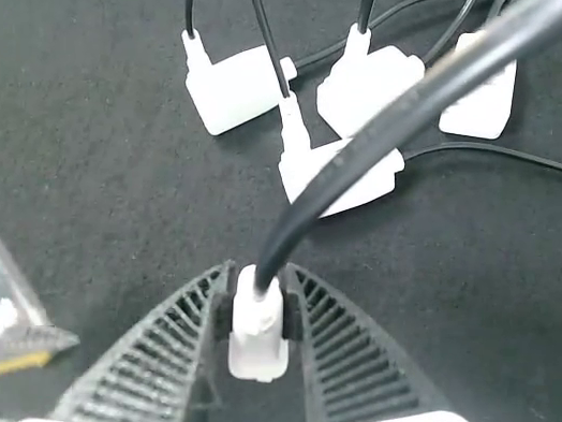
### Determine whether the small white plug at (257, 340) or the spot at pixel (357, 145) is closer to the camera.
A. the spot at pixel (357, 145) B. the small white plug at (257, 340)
A

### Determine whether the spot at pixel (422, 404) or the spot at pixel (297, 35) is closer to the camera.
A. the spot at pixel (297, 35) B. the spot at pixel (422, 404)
B

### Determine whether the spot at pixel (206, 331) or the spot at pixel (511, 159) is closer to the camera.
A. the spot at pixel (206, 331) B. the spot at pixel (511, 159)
A

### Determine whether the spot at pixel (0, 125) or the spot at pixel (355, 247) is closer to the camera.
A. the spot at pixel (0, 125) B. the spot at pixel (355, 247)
B

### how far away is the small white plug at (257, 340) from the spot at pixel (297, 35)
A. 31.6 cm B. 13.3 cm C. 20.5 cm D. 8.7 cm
C

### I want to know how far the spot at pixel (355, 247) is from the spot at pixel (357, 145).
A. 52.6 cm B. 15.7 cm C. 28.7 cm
B

